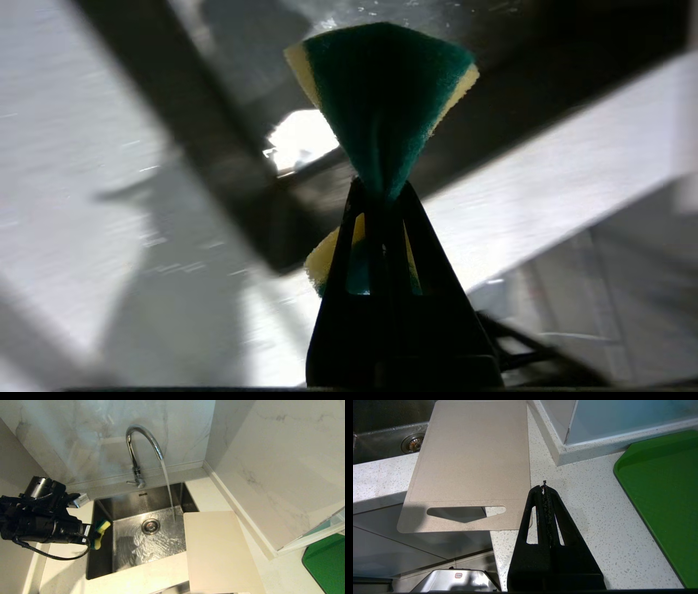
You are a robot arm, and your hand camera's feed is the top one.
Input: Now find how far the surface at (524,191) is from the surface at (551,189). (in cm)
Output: 2.6 centimetres
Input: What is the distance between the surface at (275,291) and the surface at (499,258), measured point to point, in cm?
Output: 19.0 centimetres
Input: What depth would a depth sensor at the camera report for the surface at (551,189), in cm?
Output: 29.5 centimetres
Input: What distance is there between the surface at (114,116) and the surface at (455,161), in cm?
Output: 25.4 centimetres
